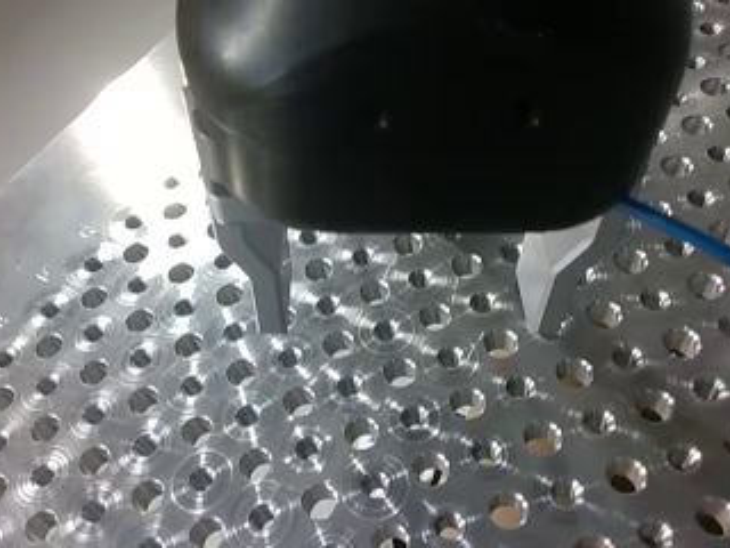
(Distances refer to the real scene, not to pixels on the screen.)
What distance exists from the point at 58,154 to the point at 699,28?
23.9 cm

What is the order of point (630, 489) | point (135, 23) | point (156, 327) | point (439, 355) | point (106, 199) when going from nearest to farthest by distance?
point (630, 489), point (439, 355), point (156, 327), point (106, 199), point (135, 23)

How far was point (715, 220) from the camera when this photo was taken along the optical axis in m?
0.200

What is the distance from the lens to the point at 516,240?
0.207 meters

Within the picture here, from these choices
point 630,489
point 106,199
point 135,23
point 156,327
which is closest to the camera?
point 630,489

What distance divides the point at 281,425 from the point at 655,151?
142mm

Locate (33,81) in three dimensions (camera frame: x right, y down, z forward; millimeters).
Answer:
(-145, -84, 304)

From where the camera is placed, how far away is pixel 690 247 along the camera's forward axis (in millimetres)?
196

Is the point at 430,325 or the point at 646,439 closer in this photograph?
the point at 646,439

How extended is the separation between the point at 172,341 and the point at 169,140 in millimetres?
91

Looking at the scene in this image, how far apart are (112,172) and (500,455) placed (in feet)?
0.566

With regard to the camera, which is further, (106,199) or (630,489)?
(106,199)

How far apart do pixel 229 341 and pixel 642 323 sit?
0.114 metres

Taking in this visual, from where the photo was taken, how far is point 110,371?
202 millimetres

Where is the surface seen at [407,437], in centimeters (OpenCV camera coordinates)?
(1.1, 4.1, 17.5)

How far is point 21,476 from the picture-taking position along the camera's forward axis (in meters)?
0.185

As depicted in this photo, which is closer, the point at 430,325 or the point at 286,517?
the point at 286,517

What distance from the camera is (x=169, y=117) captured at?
26.9 cm

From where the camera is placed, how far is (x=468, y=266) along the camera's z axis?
204 mm

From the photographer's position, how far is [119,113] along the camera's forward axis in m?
0.275

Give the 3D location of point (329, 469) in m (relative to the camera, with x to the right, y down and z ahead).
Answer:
(-0.009, 0.049, 0.173)

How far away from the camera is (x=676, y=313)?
7.26 inches
